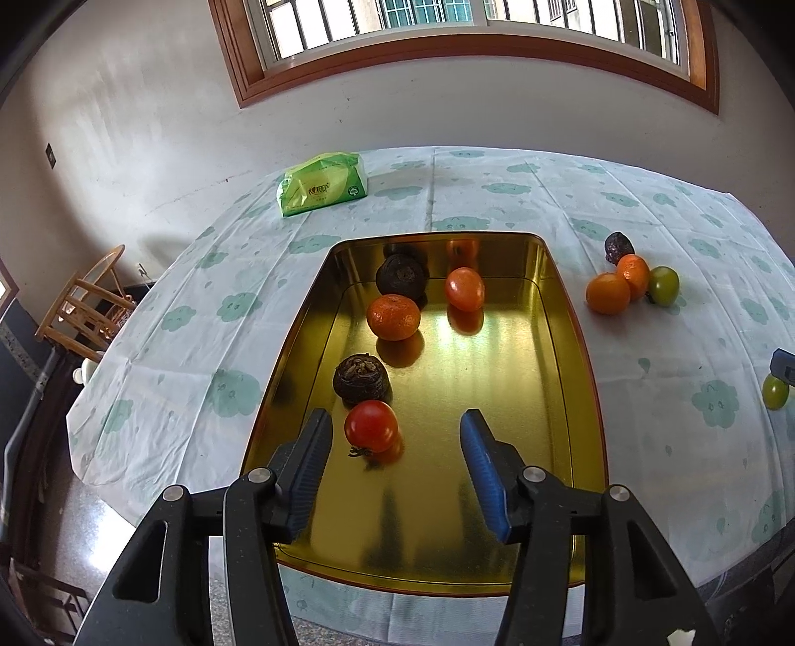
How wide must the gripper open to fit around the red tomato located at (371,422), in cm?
3.1 cm.
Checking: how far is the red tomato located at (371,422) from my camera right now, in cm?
16.7 cm.
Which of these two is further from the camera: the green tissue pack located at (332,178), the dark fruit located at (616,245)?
The green tissue pack.
